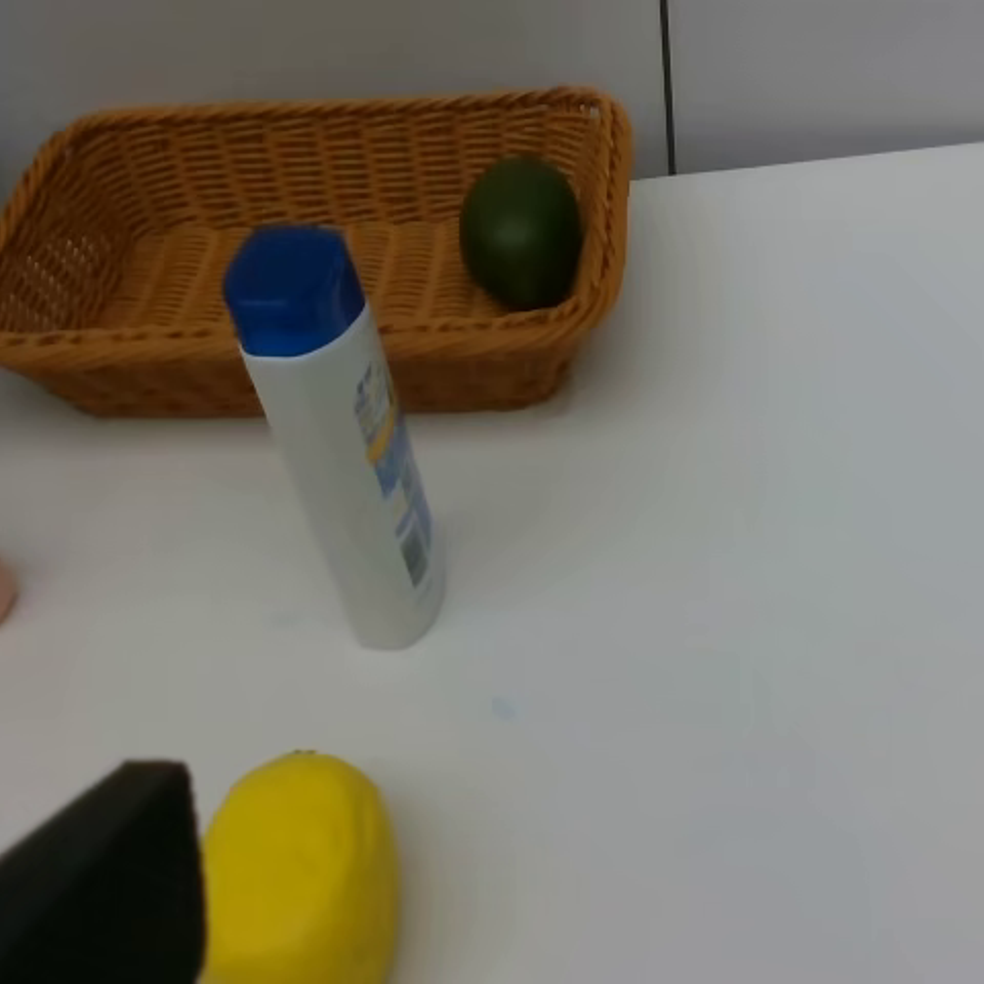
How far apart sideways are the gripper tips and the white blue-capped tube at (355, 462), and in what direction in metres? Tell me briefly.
Something like 0.078 meters to the left.
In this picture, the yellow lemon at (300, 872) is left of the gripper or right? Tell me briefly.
Looks like left.
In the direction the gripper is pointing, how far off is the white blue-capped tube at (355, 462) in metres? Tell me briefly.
0.275 meters ahead.
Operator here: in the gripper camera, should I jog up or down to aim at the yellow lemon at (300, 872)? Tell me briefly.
I'd say down.
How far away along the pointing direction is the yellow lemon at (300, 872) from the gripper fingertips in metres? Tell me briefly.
0.190 meters more.
